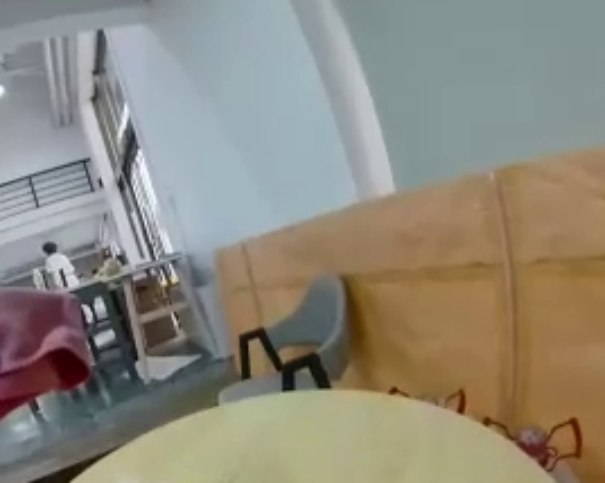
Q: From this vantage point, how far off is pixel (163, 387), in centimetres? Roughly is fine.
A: roughly 188 cm
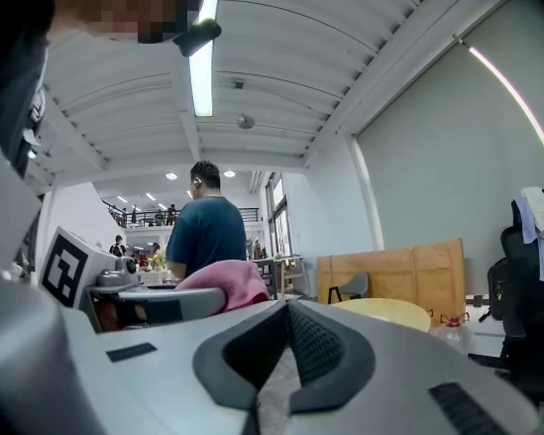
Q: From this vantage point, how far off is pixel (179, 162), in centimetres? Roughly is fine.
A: roughly 232 cm
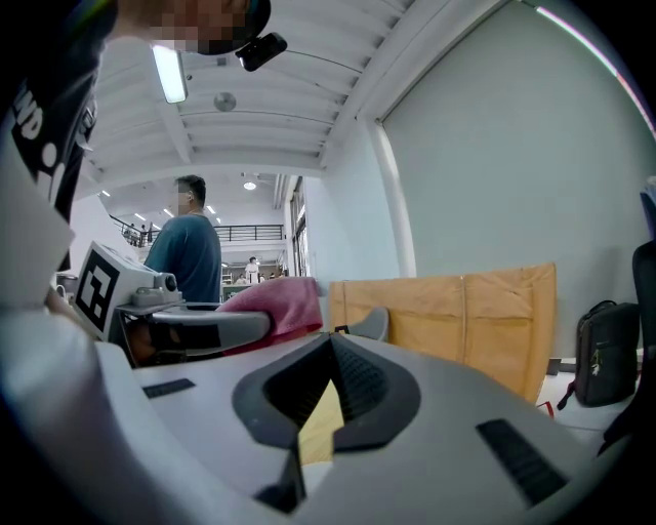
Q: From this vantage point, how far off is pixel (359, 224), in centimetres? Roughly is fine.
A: roughly 152 cm
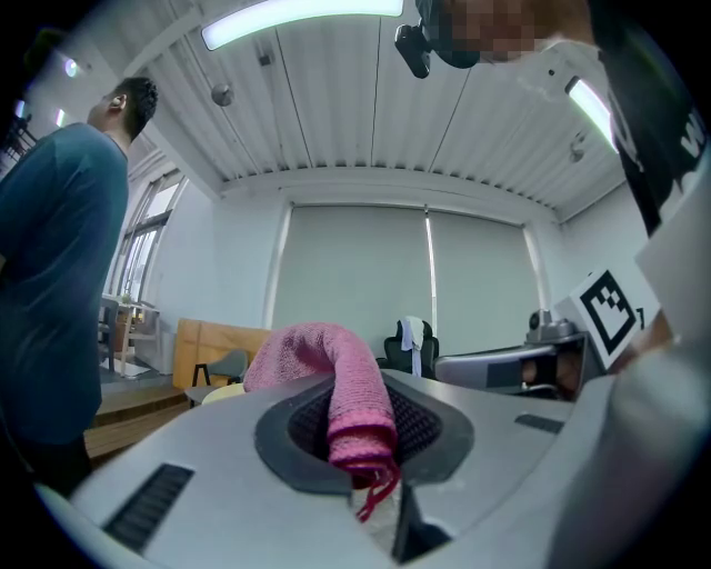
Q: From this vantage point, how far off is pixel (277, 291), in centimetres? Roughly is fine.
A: roughly 179 cm
